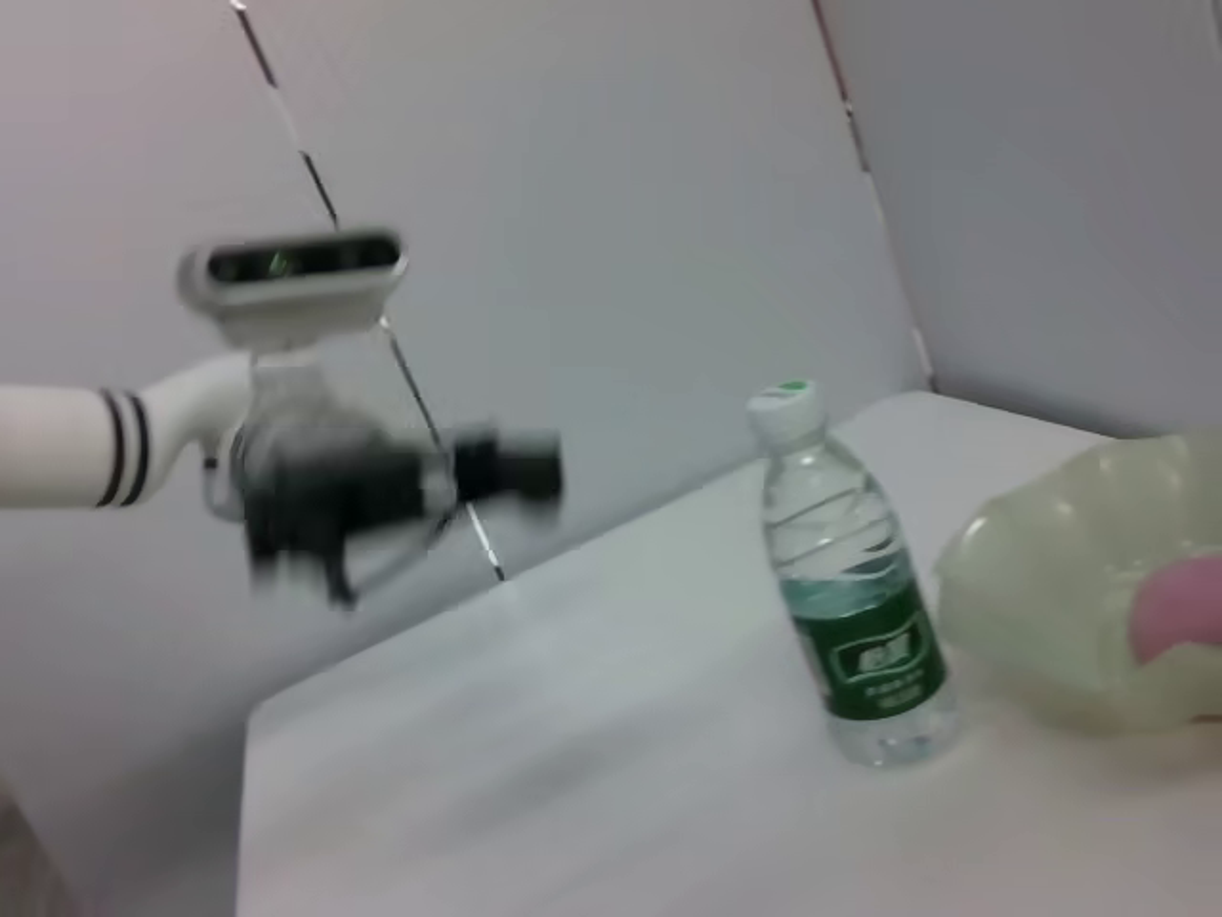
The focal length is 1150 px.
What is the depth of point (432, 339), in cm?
88.0
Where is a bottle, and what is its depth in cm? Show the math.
Position in the image: (850, 595)
Edges: (781, 384), (908, 763)
Size in pixels = sqrt((908 - 781)^2 + (763 - 384)^2) = 400 px
Physical size ≈ 18.2 cm
Depth = focal length * physical size / size in pixels = 1150 * 18.2 / 400 = 52.3 cm
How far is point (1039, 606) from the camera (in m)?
0.564
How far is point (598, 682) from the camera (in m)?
0.713
